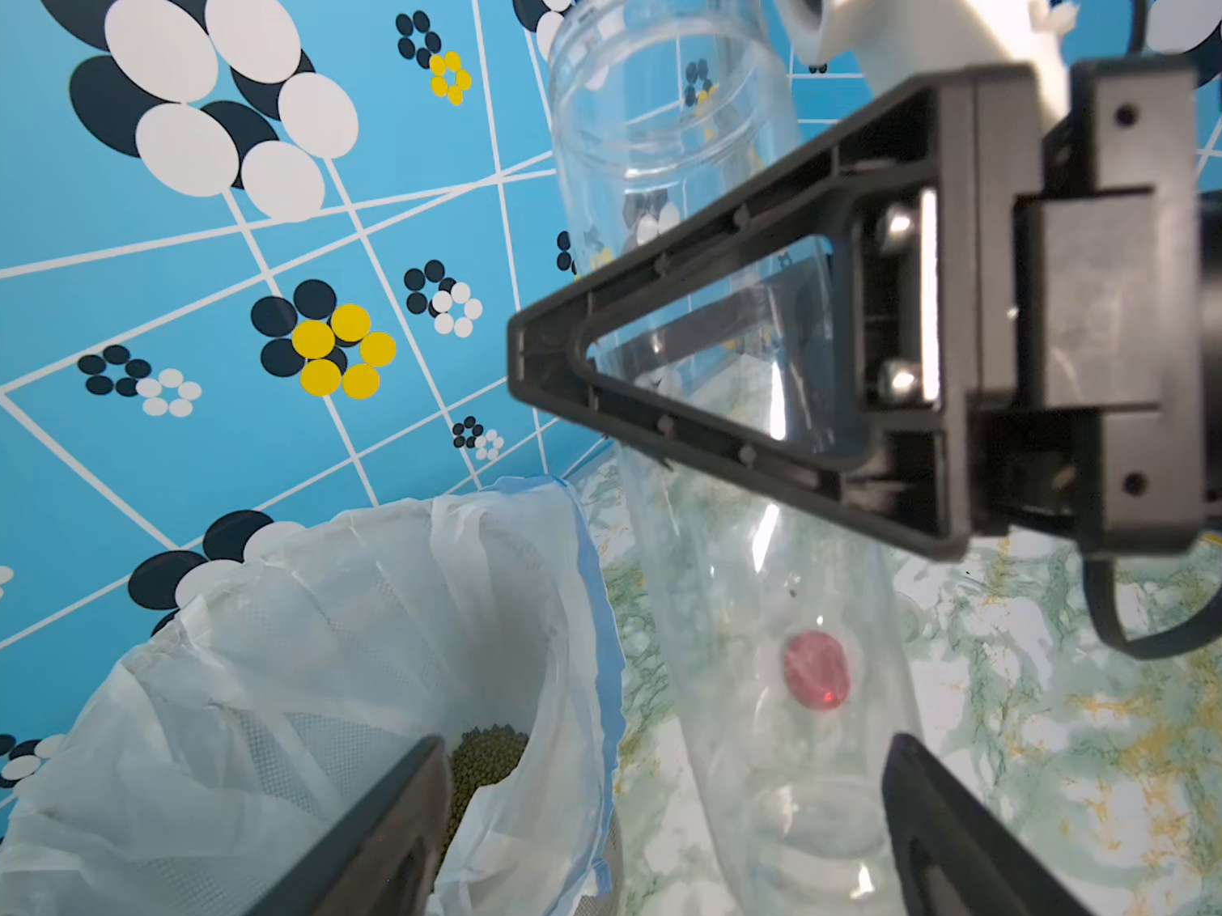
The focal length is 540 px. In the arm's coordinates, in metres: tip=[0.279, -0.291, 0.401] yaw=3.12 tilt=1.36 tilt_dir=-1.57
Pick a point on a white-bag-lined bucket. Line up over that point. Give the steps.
White-bag-lined bucket: pixel (354, 589)
Spot straight below the gripper: below the picture
Offset right in the picture ≈ -0.218 m
Offset up in the picture ≈ 0.182 m
Picture right, in the arm's axes = (cos(yaw), sin(yaw)) = (cos(3.12), sin(3.12)) = (-1.000, 0.022)
Picture up, in the arm's axes = (-sin(yaw), cos(yaw)) = (-0.022, -1.000)
Move = offset right * picture right + offset up * picture up = -0.218 * (-1.000, 0.022) + 0.182 * (-0.022, -1.000) = (0.214, -0.187) m
New position = tip + move = (0.279, -0.291) + (0.214, -0.187) = (0.493, -0.478) m
Length of the move = sqrt(0.214^2 + (-0.187)^2) = 0.284 m
Lined up before the move (within 0.02 m)? 0.284 >= 0.02, so no
